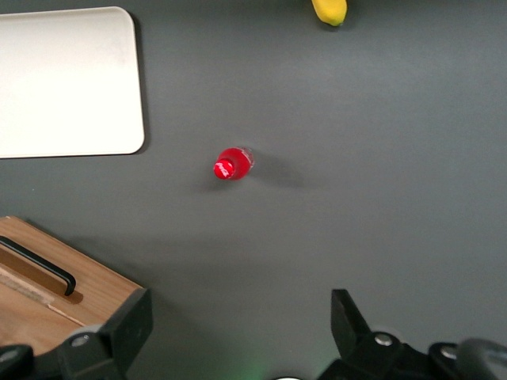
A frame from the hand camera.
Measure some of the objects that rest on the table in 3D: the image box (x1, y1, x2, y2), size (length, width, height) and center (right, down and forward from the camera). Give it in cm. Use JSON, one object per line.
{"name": "red bottle", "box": [214, 147, 254, 180], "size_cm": [4.4, 4.2, 19.0], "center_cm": [-2.4, -4.8, 50.5]}

